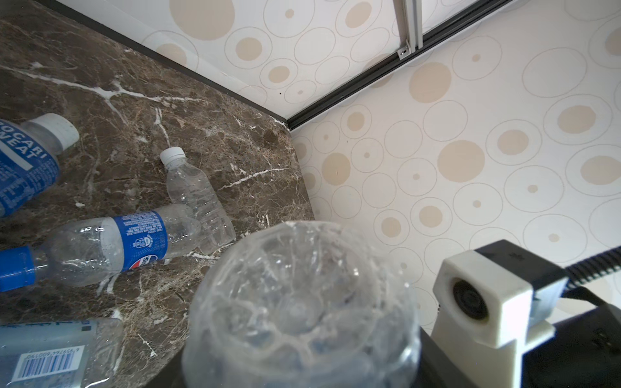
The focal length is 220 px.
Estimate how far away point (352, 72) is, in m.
0.653
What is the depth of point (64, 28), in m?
0.277
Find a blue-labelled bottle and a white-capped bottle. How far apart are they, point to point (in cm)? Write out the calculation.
Blue-labelled bottle: at (89, 249), depth ≈ 19.7 cm
White-capped bottle: at (190, 190), depth ≈ 31.3 cm
Gap across the image ≈ 6.1 cm
Depth gap = 31.3 - 19.7 = 11.6 cm
Total distance = √(gap across the image² + depth gap²) = √(6.1² + 11.6²) = 13.1 cm
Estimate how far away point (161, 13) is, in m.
0.359
